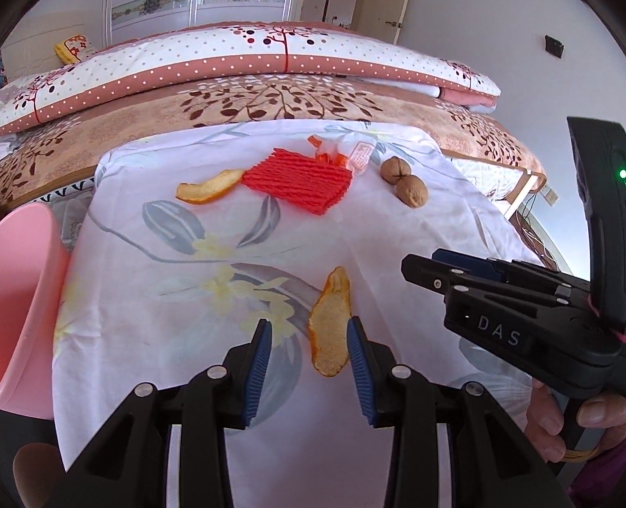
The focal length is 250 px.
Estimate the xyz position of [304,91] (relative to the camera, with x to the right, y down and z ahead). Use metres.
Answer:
(-0.014, -0.300, 0.396)

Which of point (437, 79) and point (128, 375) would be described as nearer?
point (128, 375)

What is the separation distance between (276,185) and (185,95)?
12.62 inches

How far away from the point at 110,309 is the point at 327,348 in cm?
15.2

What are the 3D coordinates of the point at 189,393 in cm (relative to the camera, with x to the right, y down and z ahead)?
(-3.8, 4.3, 6.2)

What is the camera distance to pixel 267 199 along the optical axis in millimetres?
224

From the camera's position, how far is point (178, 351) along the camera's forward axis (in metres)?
0.129

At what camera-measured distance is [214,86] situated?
375 millimetres

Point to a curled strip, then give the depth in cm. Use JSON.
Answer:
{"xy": [210, 187], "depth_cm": 20.5}

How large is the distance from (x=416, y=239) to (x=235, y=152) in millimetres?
213

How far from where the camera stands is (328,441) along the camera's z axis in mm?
111

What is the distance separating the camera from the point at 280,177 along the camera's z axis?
8.67 inches

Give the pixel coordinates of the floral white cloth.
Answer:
[210,359]

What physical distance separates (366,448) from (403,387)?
8.0 centimetres

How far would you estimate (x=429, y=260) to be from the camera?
5.72 inches

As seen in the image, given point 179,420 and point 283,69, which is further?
point 283,69

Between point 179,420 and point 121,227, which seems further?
point 121,227

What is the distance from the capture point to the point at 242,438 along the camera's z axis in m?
0.105

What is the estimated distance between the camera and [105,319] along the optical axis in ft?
0.412
